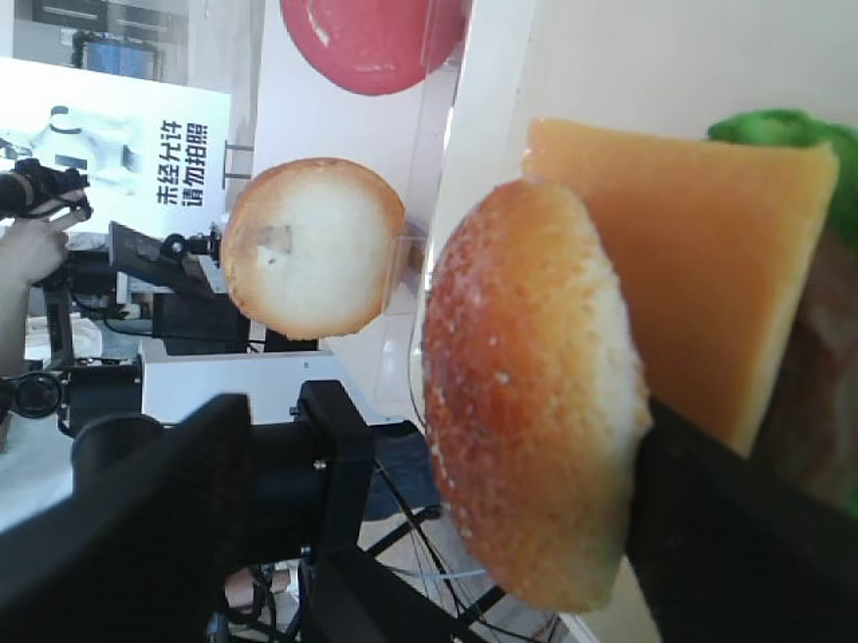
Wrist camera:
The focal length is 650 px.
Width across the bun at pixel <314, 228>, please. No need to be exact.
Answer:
approximately 82 millimetres
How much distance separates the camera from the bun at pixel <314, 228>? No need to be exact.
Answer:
approximately 317 millimetres
